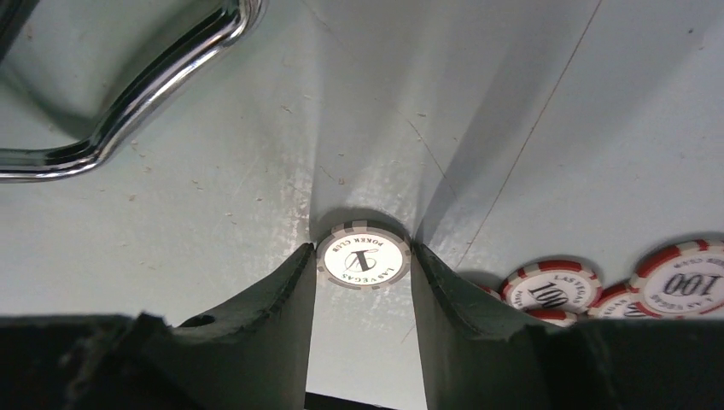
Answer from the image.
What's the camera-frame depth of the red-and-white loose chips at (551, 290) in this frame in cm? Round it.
Roughly 15 cm
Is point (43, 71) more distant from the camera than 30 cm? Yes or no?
No
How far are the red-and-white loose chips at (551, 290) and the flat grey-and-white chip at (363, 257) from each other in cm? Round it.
Roughly 8 cm
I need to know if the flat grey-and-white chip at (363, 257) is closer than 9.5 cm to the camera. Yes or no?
No
